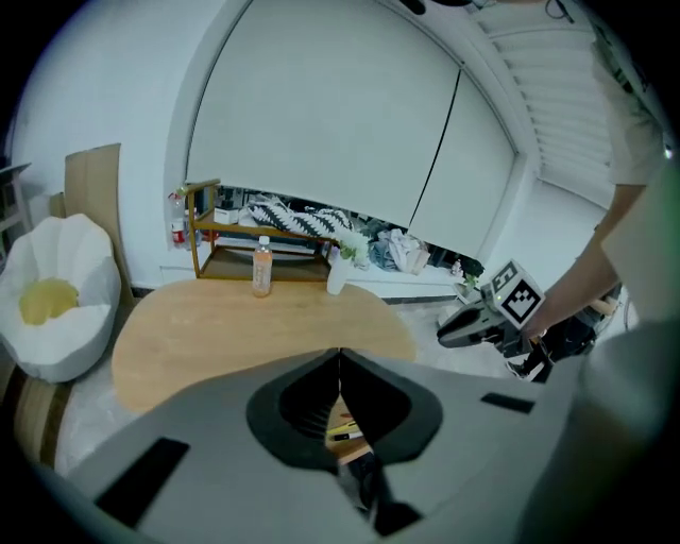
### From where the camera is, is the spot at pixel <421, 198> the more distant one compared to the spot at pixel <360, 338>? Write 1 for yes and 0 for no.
1

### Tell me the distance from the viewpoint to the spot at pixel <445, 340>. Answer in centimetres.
25.3 cm

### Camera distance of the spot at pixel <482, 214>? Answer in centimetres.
176.4 cm

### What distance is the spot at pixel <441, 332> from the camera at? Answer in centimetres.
28.4 cm

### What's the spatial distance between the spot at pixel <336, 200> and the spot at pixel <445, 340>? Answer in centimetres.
107.3 cm

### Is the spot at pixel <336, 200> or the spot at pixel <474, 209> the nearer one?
The spot at pixel <336, 200>

